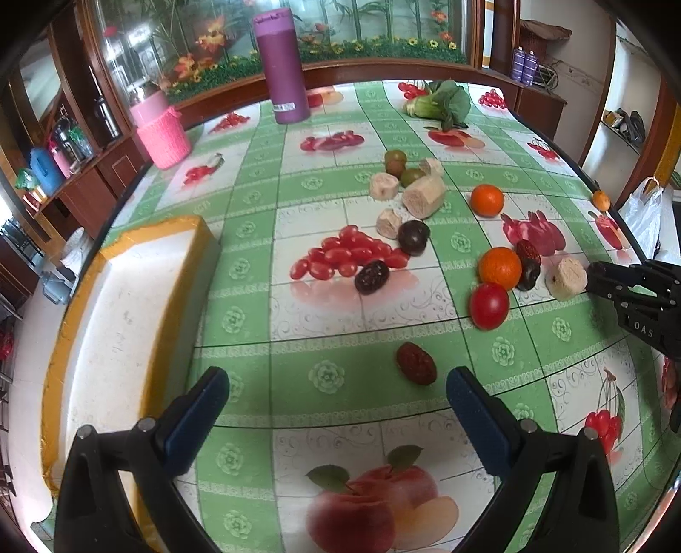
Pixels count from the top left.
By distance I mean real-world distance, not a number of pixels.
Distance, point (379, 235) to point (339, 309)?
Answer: 0.076m
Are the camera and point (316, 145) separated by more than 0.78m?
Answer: no
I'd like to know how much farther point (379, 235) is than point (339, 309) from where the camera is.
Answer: 0.032m
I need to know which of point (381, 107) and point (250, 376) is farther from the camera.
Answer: point (381, 107)
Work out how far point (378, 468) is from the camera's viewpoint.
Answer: 0.126m
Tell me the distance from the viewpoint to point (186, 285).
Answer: 0.167m
